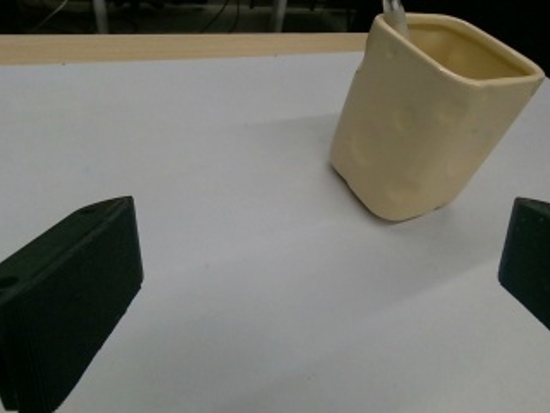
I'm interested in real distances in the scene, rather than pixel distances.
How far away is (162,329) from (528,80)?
22.9 centimetres

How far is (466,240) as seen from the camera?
25.6 centimetres

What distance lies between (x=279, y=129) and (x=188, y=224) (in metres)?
0.123

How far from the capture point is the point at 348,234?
24.2cm

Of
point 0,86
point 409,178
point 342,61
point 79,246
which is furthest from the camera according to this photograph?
point 342,61

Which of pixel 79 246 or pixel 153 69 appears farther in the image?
pixel 153 69

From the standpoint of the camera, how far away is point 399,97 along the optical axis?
0.205 metres

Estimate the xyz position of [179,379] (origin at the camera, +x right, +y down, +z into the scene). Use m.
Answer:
(-0.042, 0.077, 0.168)

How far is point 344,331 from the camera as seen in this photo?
0.195 metres

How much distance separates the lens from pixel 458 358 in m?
0.194

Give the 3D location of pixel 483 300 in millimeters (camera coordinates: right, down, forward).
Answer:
(129, 58, 223)

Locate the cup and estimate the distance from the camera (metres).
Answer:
(430, 110), 0.192 metres

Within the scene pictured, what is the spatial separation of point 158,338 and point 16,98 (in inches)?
8.65

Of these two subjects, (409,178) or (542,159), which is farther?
(542,159)

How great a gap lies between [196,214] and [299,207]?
68 mm

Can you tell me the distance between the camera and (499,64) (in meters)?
0.222

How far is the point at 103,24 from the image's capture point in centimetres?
144.5

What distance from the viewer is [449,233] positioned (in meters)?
0.258
